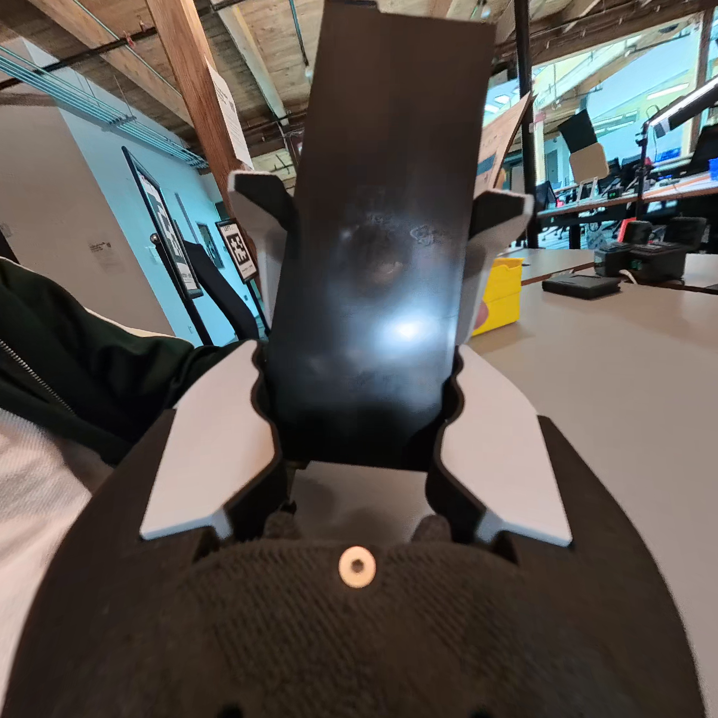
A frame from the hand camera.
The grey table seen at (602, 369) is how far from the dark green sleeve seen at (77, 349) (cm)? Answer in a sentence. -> Going straight from the dark green sleeve seen at (77, 349) to the grey table seen at (602, 369) covers 55.2 centimeters.
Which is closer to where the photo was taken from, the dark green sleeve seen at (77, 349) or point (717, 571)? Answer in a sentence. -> Comparing the dark green sleeve seen at (77, 349) with point (717, 571), the nearer to the camera is point (717, 571).
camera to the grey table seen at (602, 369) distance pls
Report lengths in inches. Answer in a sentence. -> The grey table seen at (602, 369) sits 13.0 inches from the camera.
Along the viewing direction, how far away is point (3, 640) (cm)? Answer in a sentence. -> The camera is separated from point (3, 640) by 16.4 centimeters.
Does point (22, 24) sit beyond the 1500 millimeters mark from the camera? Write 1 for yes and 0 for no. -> 1
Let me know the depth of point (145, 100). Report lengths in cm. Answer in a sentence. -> Relative to the camera, point (145, 100) sits at a depth of 407.5 centimeters.
